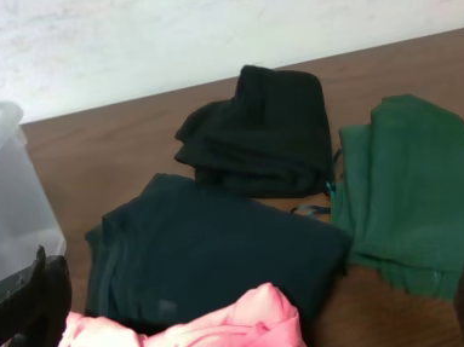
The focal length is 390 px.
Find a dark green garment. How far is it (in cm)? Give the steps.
Position in the image: (433, 208)
Endpoints: (444, 298), (448, 111)
Span in pixels = √((448 - 444)² + (298 - 111)²) = 187 px
Physical span ≈ 13.7 cm
Depth = focal length · physical span / span in pixels = 390 · 13.7 / 187 = 28.6 cm
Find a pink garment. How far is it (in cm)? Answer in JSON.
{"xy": [242, 335], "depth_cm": 20.6}
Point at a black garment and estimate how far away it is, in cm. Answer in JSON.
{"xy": [256, 149], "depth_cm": 34.3}
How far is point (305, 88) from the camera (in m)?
0.417
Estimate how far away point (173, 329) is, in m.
0.224
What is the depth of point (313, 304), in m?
0.250
